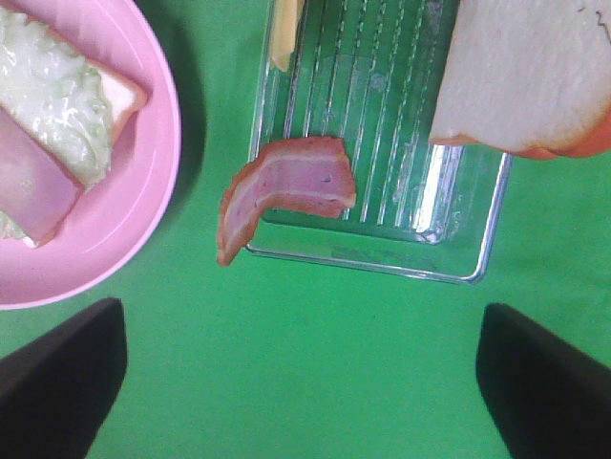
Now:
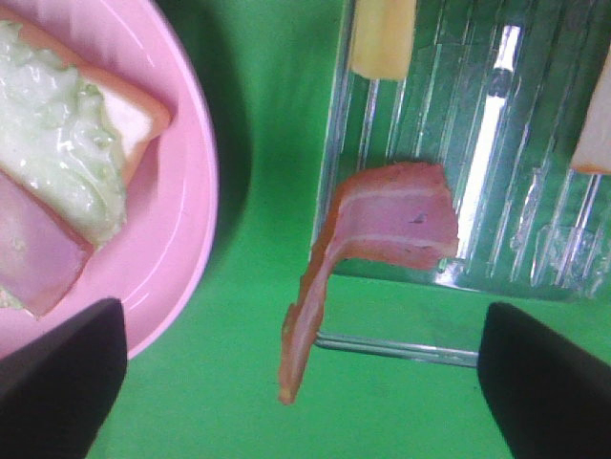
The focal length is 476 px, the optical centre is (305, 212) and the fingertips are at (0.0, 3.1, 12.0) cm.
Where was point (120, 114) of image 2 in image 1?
[112, 90]
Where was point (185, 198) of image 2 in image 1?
[155, 160]
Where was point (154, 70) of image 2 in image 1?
[138, 63]
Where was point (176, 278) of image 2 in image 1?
[142, 222]
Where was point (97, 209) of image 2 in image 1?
[90, 160]
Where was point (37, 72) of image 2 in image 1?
[56, 57]
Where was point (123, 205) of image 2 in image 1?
[109, 156]
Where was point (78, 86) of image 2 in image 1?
[84, 68]
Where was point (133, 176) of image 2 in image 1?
[118, 137]
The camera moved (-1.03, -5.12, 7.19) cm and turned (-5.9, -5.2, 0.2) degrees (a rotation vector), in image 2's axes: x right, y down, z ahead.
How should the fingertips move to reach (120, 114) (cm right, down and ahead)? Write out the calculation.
In image 1: (112, 90)
Lens distortion: small
Without the rotation = (112, 90) rotated by (5.9, 5.2, -0.2) degrees = (155, 42)
Shift in y = 42 - 114 = -72 px
Pixels from centre = 42 - 212 = -170 px
Depth = (focal length · move down - pixels from centre · move ahead) / shift = (476 · (-5.12) - (-170) · 7.19) / (-72) = (-2437.12 - (-1222.3)) / (-72) = -1214.82 / (-72) = 16.9 cm
Right of the camera = (x - centre x) · depth / focal length = (120 - 305) · 16.9 / 476 = -6.6 cm
Down from the camera = (y - centre y) · depth / focal length = (114 - 212) · 16.9 / 476 = -3.5 cm
Offset = (right, down, depth) - fingertips = (-6.6, -3.5, 16.9) - (0.0, 3.1, 12.0) = (-6.6, -6.6, 4.9) cm
Between the fingers? no
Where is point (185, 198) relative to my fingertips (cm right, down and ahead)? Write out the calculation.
In image 1: (155, 160)
Lens distortion: small
Without the rotation = (155, 160) rotated by (5.9, 5.2, -0.2) degrees = (199, 112)
Shift in y = 112 - 198 = -86 px
Pixels from centre = 112 - 212 = -100 px
Depth = (focal length · move down - pixels from centre · move ahead) / shift = (476 · (-5.12) - (-100) · 7.19) / (-86) = (-2437.12 - (-719)) / (-86) = -1718.12 / (-86) = 20.0 cm
Right of the camera = (x - centre x) · depth / focal length = (185 - 305) · 20.0 / 476 = -5.0 cm
Down from the camera = (y - centre y) · depth / focal length = (198 - 212) · 20.0 / 476 = -0.6 cm
Offset = (right, down, depth) - fingertips = (-5.0, -0.6, 20.0) - (0.0, 3.1, 12.0) = (-5.0, -3.7, 8.0) cm
Between the fingers? no
